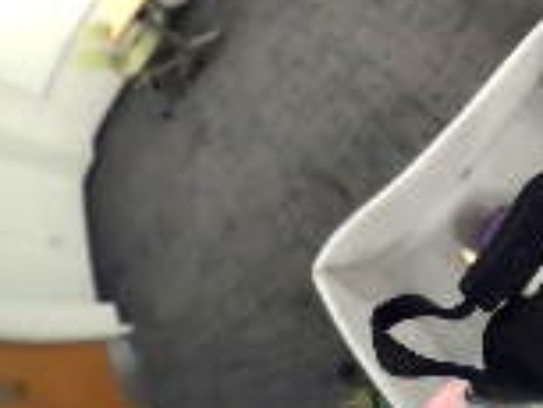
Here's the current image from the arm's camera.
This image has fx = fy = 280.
What distance separates the spot at pixel (402, 8) from the camera? Tell me briefly. -> Around 103.5 cm.
From where the camera is, is the spot at pixel (509, 164) the more distant one compared to the spot at pixel (424, 83)? (Y/N) -> N.
What's the 3D distance the spot at pixel (424, 83) to the spot at pixel (331, 168)? Tell me briefly. -> My estimate is 55.5 cm.
How far back from the lens is the spot at pixel (356, 97)? Tell me briefly. -> Maybe 116.9 cm.
Tell me the distance from the camera to the spot at pixel (331, 168). Tell me briefly. -> Its depth is about 122.4 cm.
Does the spot at pixel (317, 79) sit beyond the 180 cm mark from the camera? (Y/N) -> N.
